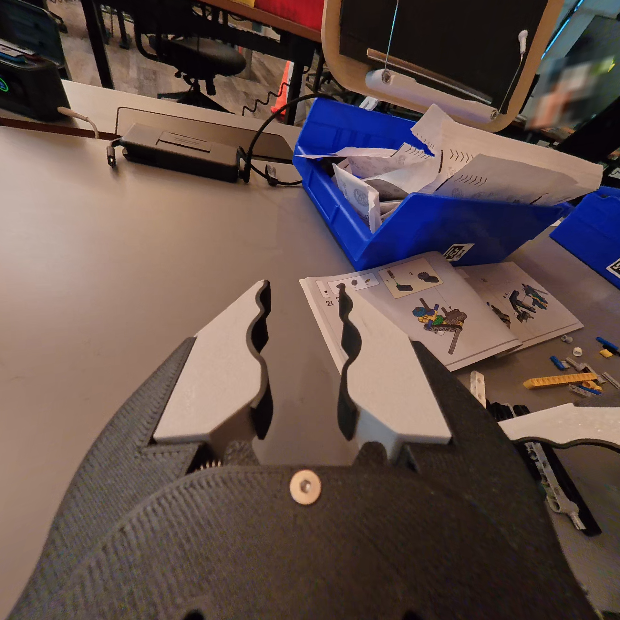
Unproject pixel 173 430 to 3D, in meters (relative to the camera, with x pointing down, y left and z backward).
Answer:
(0.030, 0.033, -0.064)

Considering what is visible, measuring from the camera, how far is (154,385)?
2.96 inches

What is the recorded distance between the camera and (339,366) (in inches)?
8.19

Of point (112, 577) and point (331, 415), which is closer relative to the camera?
point (112, 577)

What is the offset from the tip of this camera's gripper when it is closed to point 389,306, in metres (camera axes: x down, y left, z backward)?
(0.011, -0.078, -0.103)

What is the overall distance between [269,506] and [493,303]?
1.182 ft

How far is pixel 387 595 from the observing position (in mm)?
38

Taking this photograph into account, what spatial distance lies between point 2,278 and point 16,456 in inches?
4.95

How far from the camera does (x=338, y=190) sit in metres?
0.289

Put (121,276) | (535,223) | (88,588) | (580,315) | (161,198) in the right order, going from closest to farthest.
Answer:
(88,588), (121,276), (161,198), (535,223), (580,315)

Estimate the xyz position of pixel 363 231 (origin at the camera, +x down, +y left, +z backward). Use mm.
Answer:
(-74, -50, -247)

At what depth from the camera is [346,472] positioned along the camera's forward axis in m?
0.053

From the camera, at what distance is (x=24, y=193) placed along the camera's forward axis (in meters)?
0.229

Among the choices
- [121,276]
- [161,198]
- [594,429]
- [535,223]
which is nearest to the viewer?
[594,429]

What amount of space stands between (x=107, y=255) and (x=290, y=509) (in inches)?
9.71

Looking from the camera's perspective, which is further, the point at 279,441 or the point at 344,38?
the point at 344,38

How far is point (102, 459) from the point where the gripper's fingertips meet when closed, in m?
0.116

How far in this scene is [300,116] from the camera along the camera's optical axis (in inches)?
90.65

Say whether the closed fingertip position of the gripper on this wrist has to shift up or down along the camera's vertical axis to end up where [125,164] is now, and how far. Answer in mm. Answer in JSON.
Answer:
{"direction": "up", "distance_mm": 152}

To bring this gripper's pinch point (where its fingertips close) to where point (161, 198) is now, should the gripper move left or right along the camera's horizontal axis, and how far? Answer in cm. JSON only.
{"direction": "left", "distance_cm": 15.9}

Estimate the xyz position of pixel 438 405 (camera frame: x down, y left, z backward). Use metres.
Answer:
(0.026, -0.035, -0.070)

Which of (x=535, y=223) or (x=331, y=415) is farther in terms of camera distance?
(x=535, y=223)

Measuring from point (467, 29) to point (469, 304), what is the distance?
346 millimetres

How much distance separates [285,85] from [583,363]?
115.41 inches

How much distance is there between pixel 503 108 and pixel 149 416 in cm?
56.0

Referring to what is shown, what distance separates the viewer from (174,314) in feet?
0.647

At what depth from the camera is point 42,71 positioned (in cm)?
28.2
